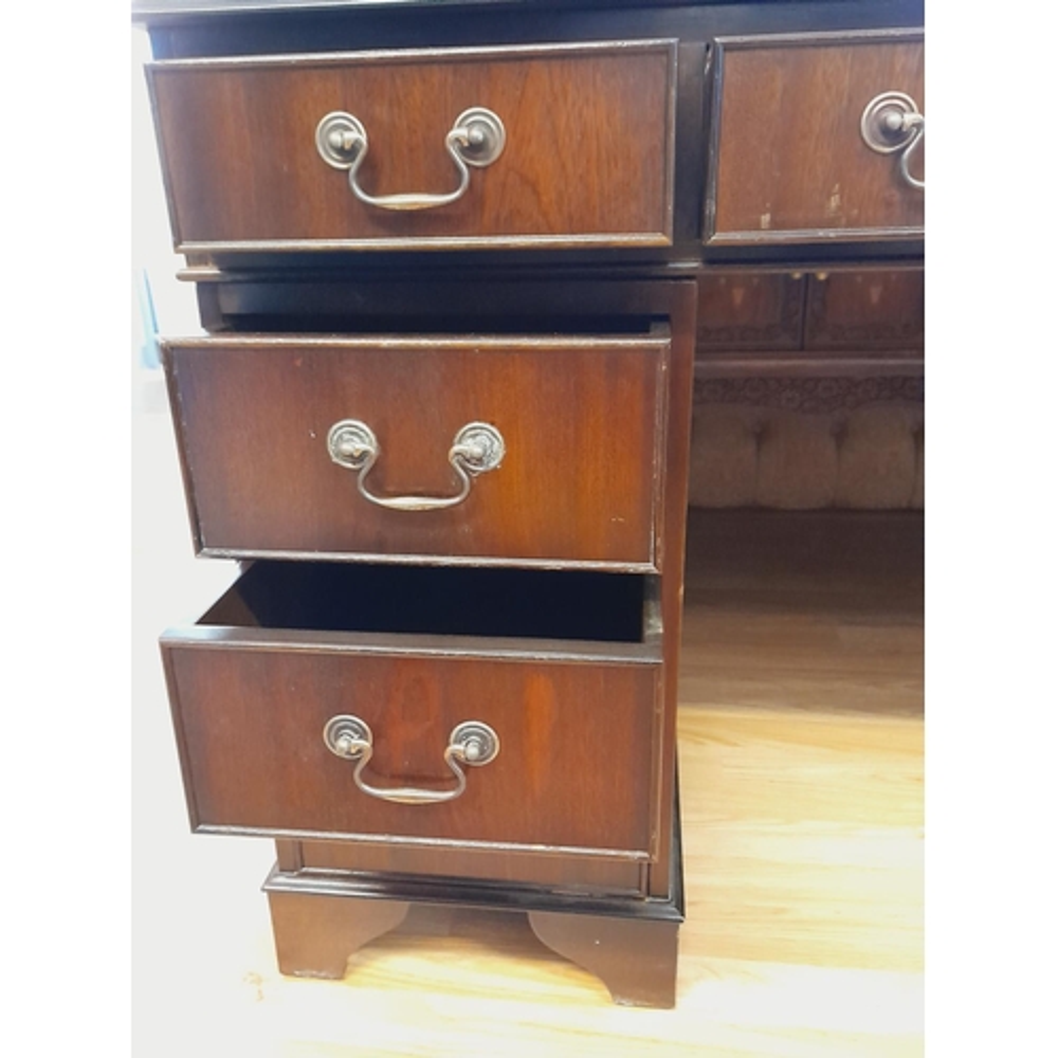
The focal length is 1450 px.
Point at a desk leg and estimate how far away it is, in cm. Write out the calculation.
Position in the image: (326, 929)
Endpoints: (276, 942), (407, 913)
Size in pixels = √((407 - 276)² + (942 - 913)²) = 134 px
Actual size ≈ 10.6 cm
Depth = focal length × actual size / size in pixels = 1450 × 10.6 / 134 = 114.7 cm
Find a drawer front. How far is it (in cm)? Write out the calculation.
Position in the image: (411, 153)
Endpoints: (161, 153), (669, 144)
Size in pixels = √((669 - 161)² + (153 - 144)²) = 508 px
Actual size ≈ 31.3 cm
Depth = focal length × actual size / size in pixels = 1450 × 31.3 / 508 = 89.3 cm
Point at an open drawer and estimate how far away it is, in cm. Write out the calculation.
Position in the image: (426, 445)
Endpoints: (180, 441), (663, 449)
Size in pixels = √((663 - 180)² + (449 - 441)²) = 483 px
Actual size ≈ 31.1 cm
Depth = focal length × actual size / size in pixels = 1450 × 31.1 / 483 = 93.4 cm
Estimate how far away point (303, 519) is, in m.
0.965
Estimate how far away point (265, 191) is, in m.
0.911
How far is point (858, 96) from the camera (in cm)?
89.0
